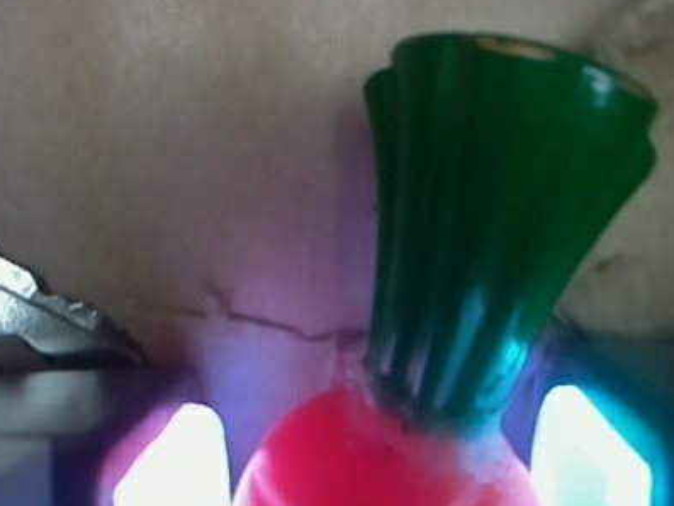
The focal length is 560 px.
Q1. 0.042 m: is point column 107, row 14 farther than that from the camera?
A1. yes

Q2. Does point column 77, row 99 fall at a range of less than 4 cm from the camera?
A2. no

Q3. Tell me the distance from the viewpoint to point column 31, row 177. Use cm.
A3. 6.3 cm

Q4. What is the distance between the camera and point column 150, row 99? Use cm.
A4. 6.2 cm

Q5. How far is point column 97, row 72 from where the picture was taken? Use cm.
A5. 6.1 cm

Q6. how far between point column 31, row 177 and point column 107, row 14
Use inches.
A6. 0.8 in

